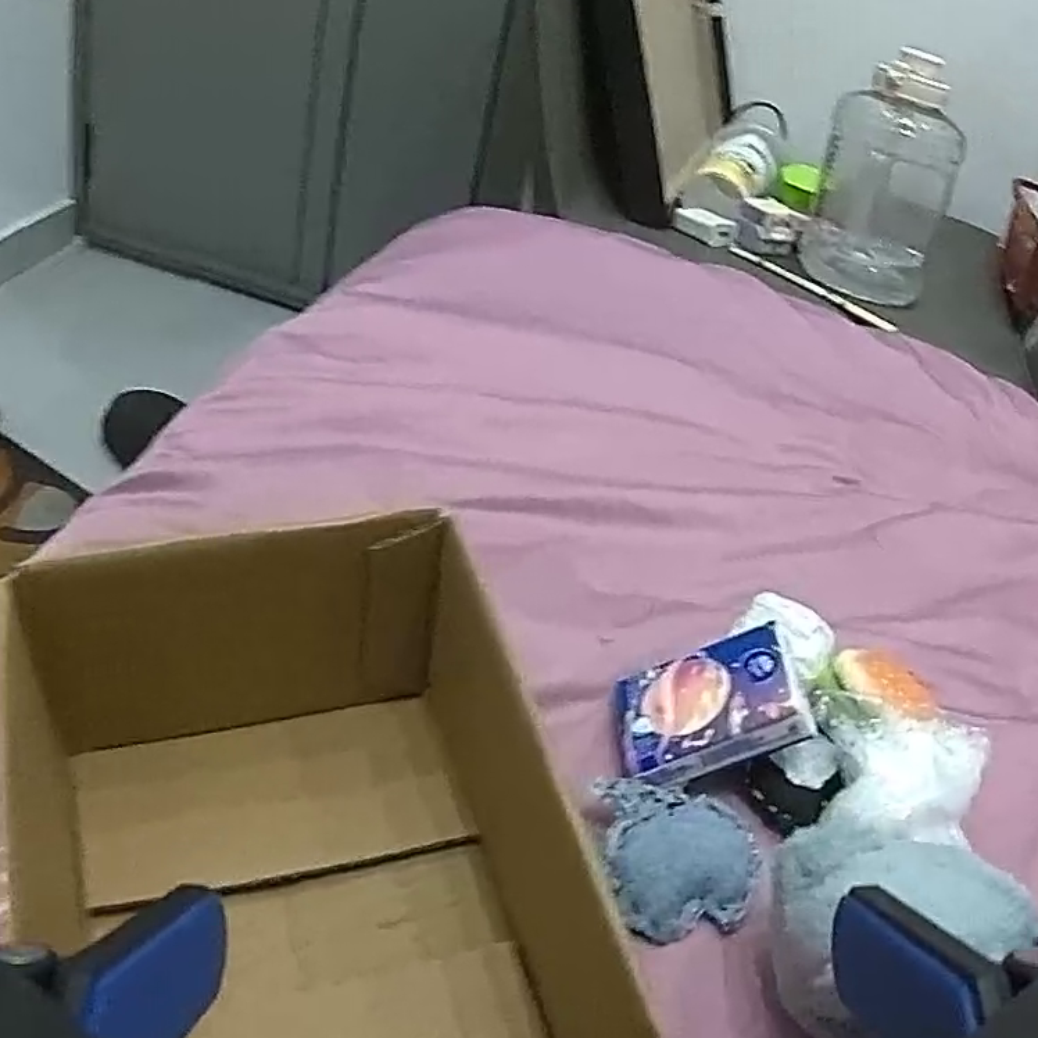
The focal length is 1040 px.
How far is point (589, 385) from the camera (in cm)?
57.9
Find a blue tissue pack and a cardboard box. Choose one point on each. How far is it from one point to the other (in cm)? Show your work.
Blue tissue pack: pixel (701, 712), depth ~ 39.9 cm
Cardboard box: pixel (285, 719), depth ~ 38.9 cm
Difference in the image plane ~ 16.0 cm
Depth difference = 39.9 - 38.9 = 1.0 cm
Straight-line distance = sqrt(difference in the image plane**2 + depth difference**2) = sqrt(16.0**2 + 1.0**2) = 16.0 cm
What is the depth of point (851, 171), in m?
0.78
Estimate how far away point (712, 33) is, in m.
1.01
